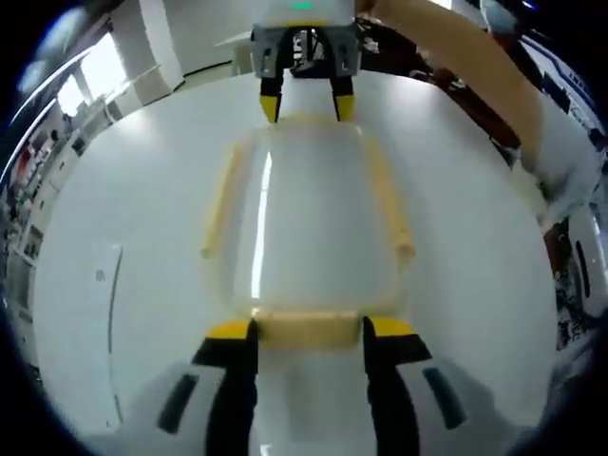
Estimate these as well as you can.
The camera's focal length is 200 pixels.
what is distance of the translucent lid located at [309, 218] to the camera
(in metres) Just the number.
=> 0.164
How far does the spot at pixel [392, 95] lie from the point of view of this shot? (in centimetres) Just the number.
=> 28.7
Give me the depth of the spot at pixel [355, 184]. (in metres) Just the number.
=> 0.180
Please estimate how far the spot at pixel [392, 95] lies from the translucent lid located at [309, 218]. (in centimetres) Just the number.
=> 31.0
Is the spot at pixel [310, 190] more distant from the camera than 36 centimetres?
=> No.
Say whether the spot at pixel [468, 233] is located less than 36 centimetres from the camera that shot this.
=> Yes.
